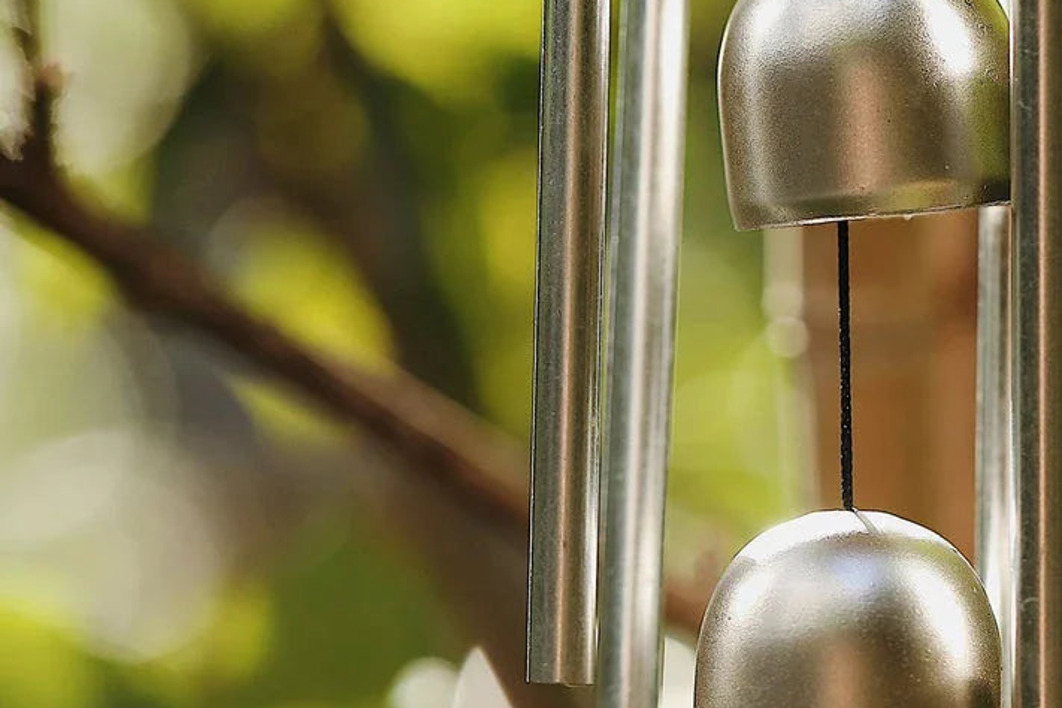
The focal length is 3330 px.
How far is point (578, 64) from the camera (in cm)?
43.4
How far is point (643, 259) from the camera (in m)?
0.456
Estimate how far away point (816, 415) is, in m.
0.624
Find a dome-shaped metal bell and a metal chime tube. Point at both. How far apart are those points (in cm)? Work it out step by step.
Dome-shaped metal bell: at (847, 668), depth ≈ 40.3 cm
Metal chime tube: at (1041, 272), depth ≈ 42.6 cm
Offset across the image ≈ 5.4 cm
Depth offset = 42.6 - 40.3 = 2.3 cm
Total distance = √(offset across the image² + depth offset²) = √(5.4² + 2.3²) = 5.9 cm
